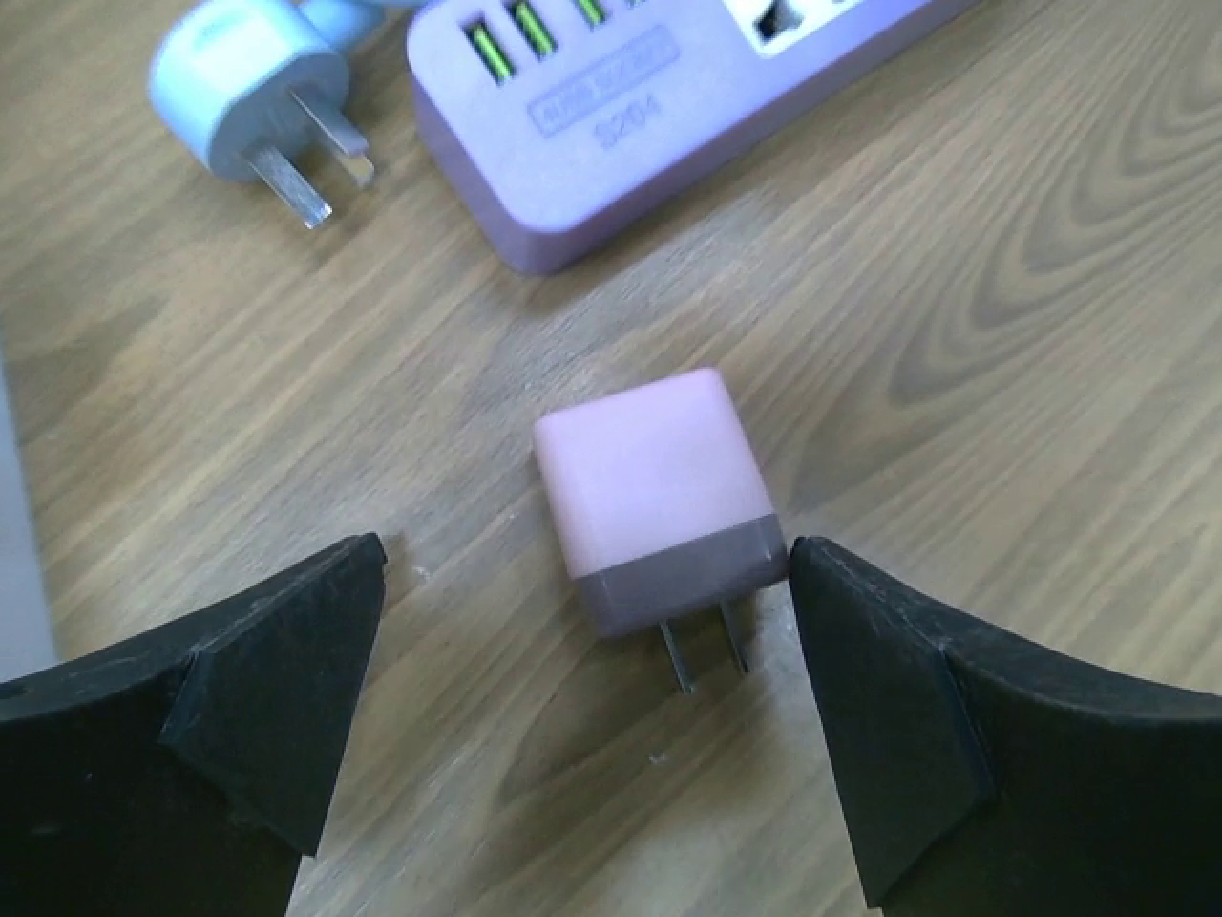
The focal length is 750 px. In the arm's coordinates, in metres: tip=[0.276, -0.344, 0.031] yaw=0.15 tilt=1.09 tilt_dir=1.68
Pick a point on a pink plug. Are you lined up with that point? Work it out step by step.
Pink plug: at (669, 526)
Going straight down, the gripper lands at: (587, 550)
Error right in the picture ≈ 0.015 m
Error up in the picture ≈ 0.003 m
Picture right, in the arm's axes = (cos(yaw), sin(yaw)) = (cos(0.15), sin(0.15)) = (0.989, 0.149)
Picture up, in the arm's axes = (-sin(yaw), cos(yaw)) = (-0.149, 0.989)
Move = error right × picture right + error up × picture up = 0.015 × (0.989, 0.149) + 0.003 × (-0.149, 0.989) = (0.014, 0.005) m
Goal = tip + move = (0.276, -0.344) + (0.014, 0.005) = (0.290, -0.339) m
Distance to move = √(0.014² + 0.005²) = 0.015 m
Lined up (within 0.02 m)? 0.015 < 0.02, so yes
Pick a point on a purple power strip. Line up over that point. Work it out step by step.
Purple power strip: at (566, 128)
Going straight down, the gripper lands at: (587, 550)
Error right in the picture ≈ -0.005 m
Error up in the picture ≈ 0.078 m
Picture right, in the arm's axes = (cos(yaw), sin(yaw)) = (cos(0.15), sin(0.15)) = (0.989, 0.149)
Picture up, in the arm's axes = (-sin(yaw), cos(yaw)) = (-0.149, 0.989)
Move = error right × picture right + error up × picture up = -0.005 × (0.989, 0.149) + 0.078 × (-0.149, 0.989) = (-0.017, 0.076) m
Goal = tip + move = (0.276, -0.344) + (-0.017, 0.076) = (0.259, -0.268) m
Distance to move = √((-0.017)² + 0.076²) = 0.078 m
Lined up to begin with (within 0.02 m)? 0.078 ≥ 0.02, so no
